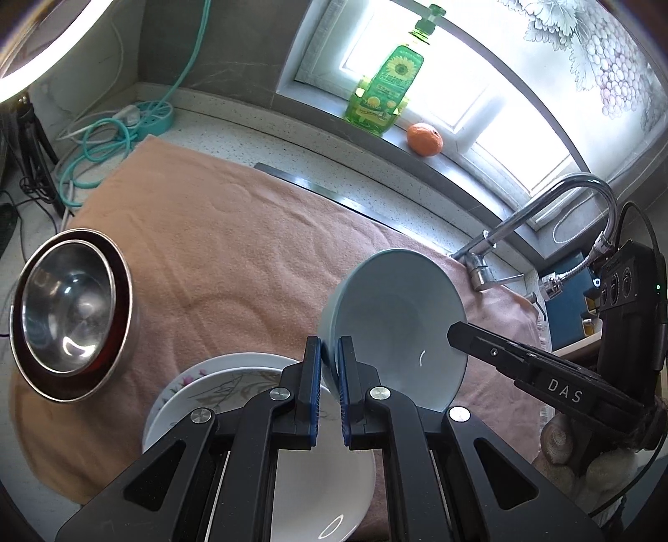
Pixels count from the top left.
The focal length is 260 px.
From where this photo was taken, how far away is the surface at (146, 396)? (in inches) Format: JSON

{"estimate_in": 6.6}

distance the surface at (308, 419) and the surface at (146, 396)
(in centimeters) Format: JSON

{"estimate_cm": 19.4}

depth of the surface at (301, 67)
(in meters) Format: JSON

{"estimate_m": 0.403}

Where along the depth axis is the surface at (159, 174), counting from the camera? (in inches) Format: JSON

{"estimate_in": 10.4}

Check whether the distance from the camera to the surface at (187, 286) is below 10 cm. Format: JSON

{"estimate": false}

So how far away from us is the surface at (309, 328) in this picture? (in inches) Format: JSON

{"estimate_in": 10.0}

